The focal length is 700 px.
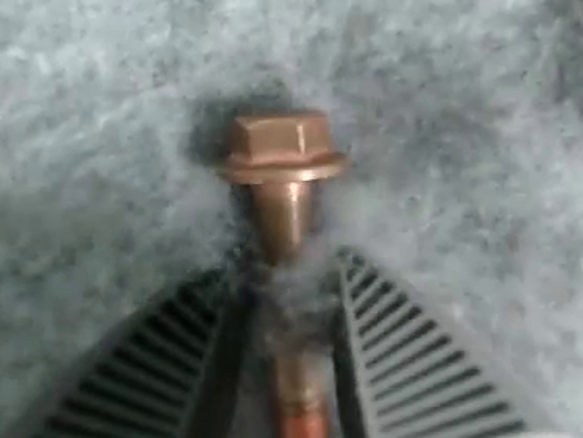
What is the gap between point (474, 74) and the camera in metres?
0.11

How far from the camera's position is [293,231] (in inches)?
4.33

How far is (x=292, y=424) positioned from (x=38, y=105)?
63mm

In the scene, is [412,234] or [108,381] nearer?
[108,381]

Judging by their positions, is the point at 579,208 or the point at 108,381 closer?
the point at 108,381

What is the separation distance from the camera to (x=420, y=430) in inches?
3.37

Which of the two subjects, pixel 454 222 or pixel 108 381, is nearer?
pixel 108 381

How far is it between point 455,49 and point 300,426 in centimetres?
6.5

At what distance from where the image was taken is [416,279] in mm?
120

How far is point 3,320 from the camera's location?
4.29 inches

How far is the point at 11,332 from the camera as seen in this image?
0.359 ft

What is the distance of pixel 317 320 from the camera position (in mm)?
111

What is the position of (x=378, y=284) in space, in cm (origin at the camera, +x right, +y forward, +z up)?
(1.3, 11.0, -1.0)

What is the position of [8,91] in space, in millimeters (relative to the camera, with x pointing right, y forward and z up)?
(-42, 103, 19)

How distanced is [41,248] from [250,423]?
1.74 inches

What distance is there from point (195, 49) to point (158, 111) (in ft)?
0.04

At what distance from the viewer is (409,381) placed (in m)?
0.09

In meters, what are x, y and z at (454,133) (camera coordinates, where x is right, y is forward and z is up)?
(0.027, 0.116, 0.014)

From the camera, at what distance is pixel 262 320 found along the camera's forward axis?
0.11 metres

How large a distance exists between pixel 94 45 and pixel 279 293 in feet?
0.15
